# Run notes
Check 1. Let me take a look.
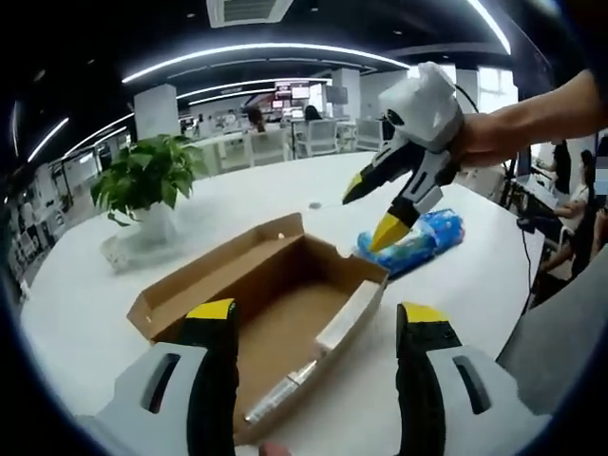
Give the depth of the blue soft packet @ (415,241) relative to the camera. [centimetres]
33.9 centimeters

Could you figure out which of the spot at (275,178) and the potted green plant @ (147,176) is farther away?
The spot at (275,178)

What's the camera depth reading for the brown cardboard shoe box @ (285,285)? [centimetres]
32.7 centimeters

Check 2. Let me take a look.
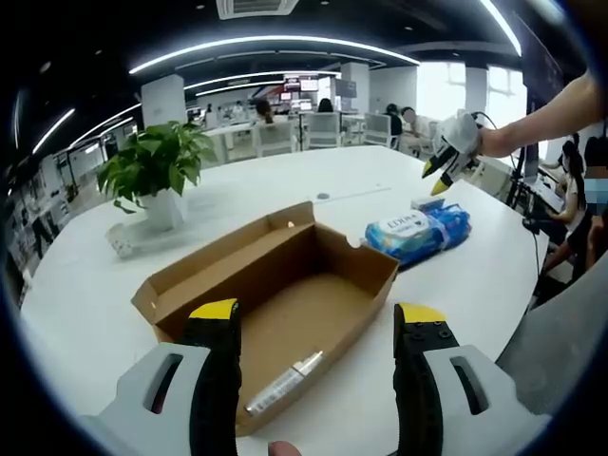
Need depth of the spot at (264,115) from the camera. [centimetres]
210.2 centimeters

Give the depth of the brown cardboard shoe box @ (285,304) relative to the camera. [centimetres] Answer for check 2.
29.4 centimeters

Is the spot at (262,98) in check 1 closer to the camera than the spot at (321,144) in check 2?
Nope

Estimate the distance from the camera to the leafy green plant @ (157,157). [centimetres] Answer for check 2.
35.7 centimeters

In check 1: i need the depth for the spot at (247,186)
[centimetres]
79.5 centimeters

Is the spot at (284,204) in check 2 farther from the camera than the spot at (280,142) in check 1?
Nope

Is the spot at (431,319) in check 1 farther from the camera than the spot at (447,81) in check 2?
Nope

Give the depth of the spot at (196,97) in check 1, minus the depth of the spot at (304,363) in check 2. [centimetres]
448.9 centimeters

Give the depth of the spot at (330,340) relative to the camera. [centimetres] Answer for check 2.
23.9 centimeters

